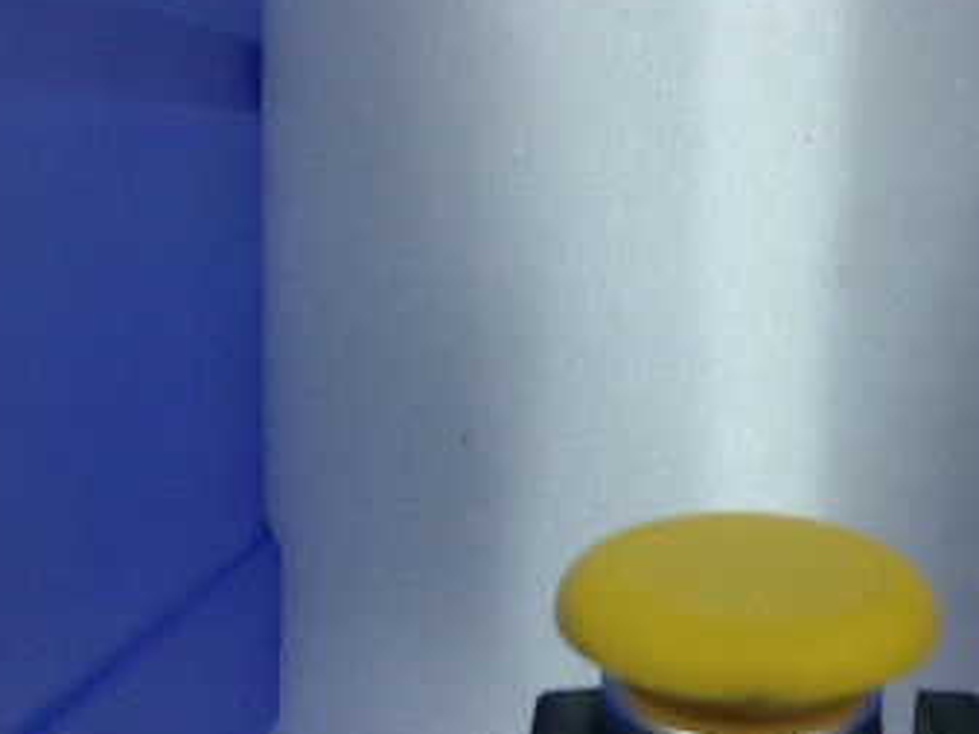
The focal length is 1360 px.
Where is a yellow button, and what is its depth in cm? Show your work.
Position in the image: (732, 621)
Edges: (560, 620), (936, 620)
Size in the image = 936 - 560 = 376 px
Physical size: about 4.2 cm
Distance = focal length * physical size / size in the image = 1360 * 4.2 / 376 = 15.2 cm
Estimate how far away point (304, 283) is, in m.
0.23
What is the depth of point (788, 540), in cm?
16.7
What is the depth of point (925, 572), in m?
0.23
